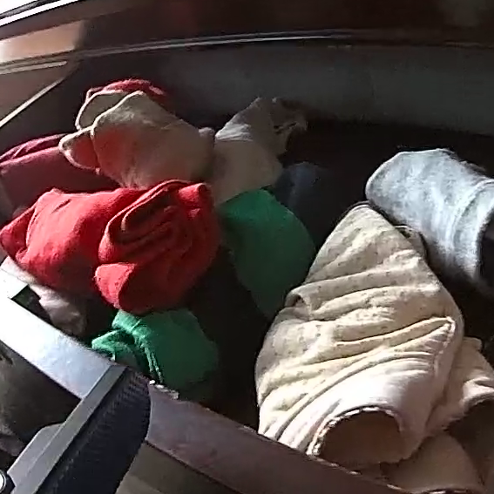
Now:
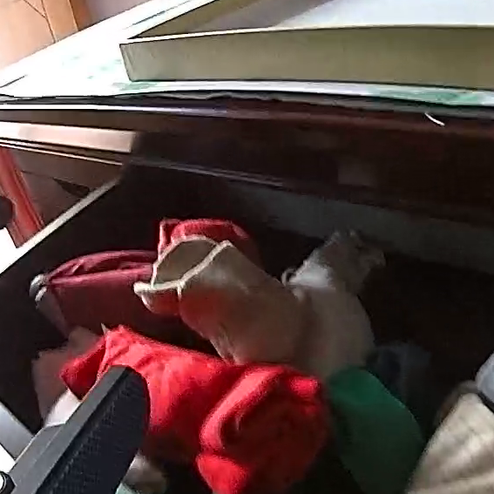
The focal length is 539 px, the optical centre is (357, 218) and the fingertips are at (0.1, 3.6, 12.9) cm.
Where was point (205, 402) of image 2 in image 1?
[104, 219]
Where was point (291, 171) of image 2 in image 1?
[203, 28]
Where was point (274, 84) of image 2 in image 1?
out of view
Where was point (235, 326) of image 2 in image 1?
[140, 157]
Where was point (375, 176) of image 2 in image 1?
[273, 18]
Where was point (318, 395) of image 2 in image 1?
[206, 204]
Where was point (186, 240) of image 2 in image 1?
[102, 93]
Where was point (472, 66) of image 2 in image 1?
out of view
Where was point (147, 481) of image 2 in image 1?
[67, 319]
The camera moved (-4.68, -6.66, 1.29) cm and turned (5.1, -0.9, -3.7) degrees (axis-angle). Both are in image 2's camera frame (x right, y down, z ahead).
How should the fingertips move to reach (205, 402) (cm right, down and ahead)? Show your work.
Same point in image 1: (104, 219)
Lens distortion: too large to triangulate
Depth by eye ≈ 22.1 cm
Right of the camera ≈ -6.7 cm
Down from the camera ≈ 8.1 cm
From the fingertips = (right, down, depth) - fingertips = (-6.7, 8.1, 22.1) - (0.1, 3.6, 12.9) = (-6.8, 4.5, 9.2) cm
Would closing now pinch that exact spot? no
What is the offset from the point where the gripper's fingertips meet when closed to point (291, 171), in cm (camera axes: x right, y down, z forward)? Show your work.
Same point in image 1: (203, 28)
Lens distortion: too large to triangulate
Depth by eye ≈ 29.6 cm
Right of the camera = (x - centre x) × depth / focal length = (291 - 357) × 29.6 / 539 = -3.6 cm
Down from the camera = (y - centre y) × depth / focal length = (171 - 218) × 29.6 / 539 = -2.6 cm
From the fingertips = (right, down, depth) - fingertips = (-3.6, -2.6, 29.6) - (0.1, 3.6, 12.9) = (-3.7, -6.2, 16.7) cm
Would closing now pinch that exact spot? no
